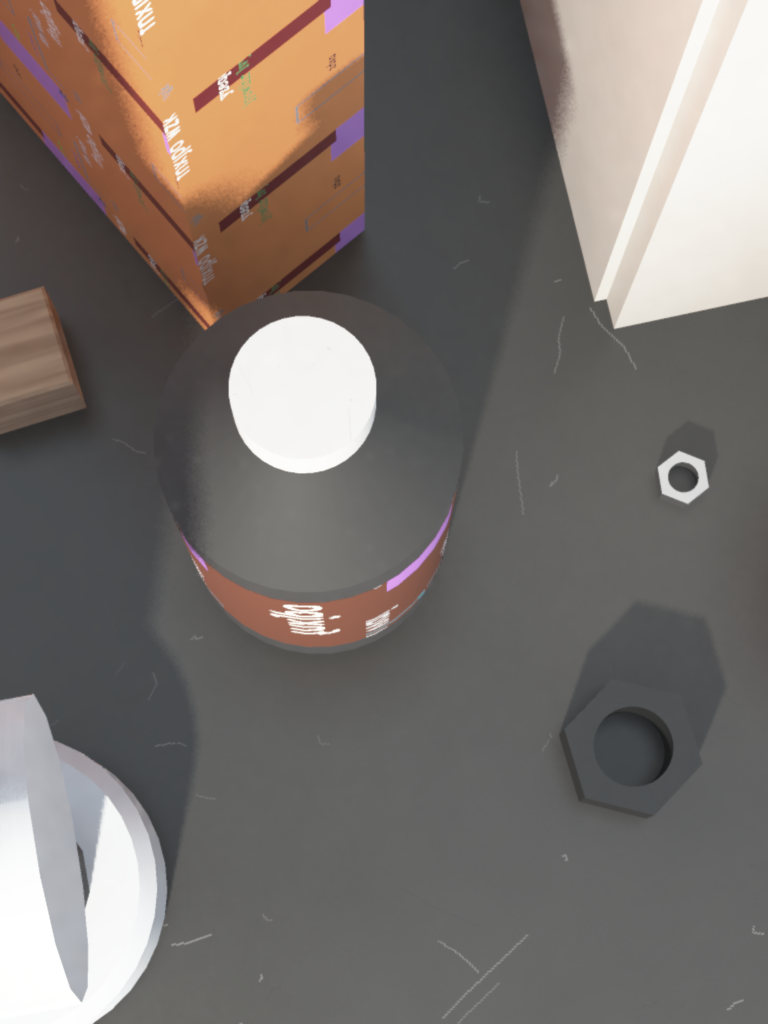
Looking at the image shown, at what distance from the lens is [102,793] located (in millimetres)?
535

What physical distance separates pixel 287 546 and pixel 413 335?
0.190ft

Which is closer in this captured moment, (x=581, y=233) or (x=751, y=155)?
(x=751, y=155)

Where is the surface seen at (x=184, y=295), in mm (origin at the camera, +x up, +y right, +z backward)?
(59, -54, -580)

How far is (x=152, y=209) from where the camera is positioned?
521mm

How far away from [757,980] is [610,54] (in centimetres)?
24.3

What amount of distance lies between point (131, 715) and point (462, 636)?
0.301 feet

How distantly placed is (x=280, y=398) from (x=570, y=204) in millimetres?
195

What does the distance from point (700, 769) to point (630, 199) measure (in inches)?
6.20

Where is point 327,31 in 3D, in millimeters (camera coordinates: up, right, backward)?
(102, -12, -452)

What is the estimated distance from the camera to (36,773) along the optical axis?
40.4 cm

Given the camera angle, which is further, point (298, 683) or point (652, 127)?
point (298, 683)

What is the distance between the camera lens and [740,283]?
0.578 metres

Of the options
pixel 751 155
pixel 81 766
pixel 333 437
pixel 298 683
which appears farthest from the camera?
pixel 298 683

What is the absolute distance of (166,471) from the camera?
1.557 feet

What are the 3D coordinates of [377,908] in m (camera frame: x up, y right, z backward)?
(-0.105, -0.002, -0.565)

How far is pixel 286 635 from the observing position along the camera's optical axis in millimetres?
547

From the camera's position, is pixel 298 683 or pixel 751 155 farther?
pixel 298 683

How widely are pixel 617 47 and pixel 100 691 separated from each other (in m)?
0.219

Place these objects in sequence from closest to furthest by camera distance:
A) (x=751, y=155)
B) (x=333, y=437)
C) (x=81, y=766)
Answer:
(x=333, y=437), (x=751, y=155), (x=81, y=766)

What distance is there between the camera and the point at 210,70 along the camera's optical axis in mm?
424

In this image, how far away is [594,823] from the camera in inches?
22.41

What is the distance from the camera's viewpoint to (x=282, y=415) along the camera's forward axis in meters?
0.433
